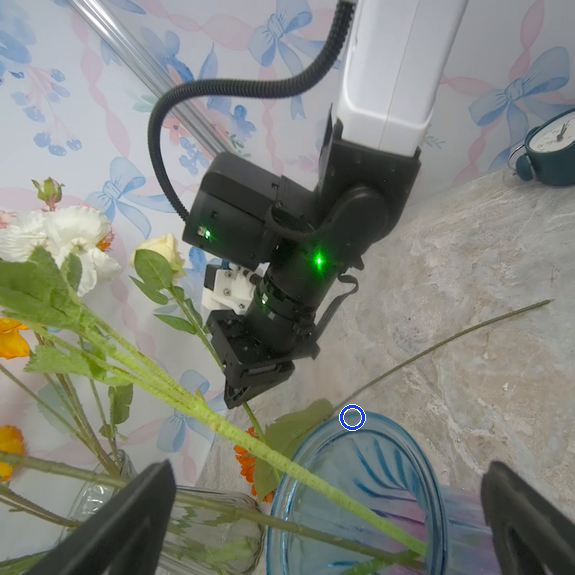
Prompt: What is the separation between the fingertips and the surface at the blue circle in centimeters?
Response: 9.0 centimeters

